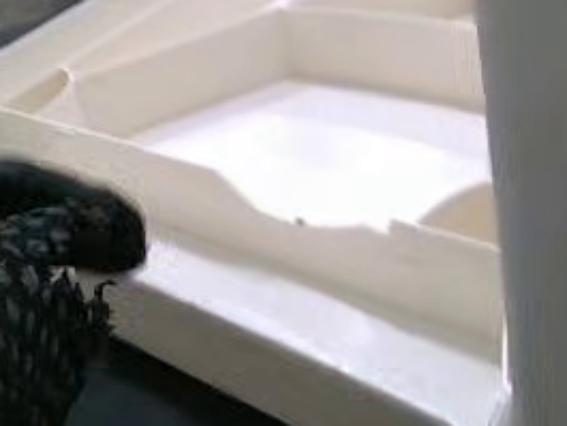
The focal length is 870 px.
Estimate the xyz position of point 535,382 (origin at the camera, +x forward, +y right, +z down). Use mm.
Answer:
(127, 37, 24)

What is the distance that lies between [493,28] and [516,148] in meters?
0.015

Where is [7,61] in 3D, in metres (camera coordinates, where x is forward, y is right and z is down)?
(0.375, -0.120, -0.066)

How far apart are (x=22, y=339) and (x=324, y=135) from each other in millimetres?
253

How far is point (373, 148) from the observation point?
0.308 meters

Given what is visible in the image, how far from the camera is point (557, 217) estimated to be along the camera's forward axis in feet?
0.352

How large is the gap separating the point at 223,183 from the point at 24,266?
0.162 metres

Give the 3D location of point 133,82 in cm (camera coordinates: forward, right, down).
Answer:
(35.6, -6.2, -5.4)

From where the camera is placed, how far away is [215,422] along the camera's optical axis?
22.5cm

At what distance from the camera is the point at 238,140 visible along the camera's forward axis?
0.338 m

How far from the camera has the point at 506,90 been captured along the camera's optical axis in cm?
10.3

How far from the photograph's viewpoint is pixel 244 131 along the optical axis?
342mm

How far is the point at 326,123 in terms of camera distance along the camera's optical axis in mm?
333

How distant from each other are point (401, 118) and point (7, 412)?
0.261 m

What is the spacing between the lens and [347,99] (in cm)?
34.2

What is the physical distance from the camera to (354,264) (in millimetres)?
220

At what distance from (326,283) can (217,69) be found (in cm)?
15.9
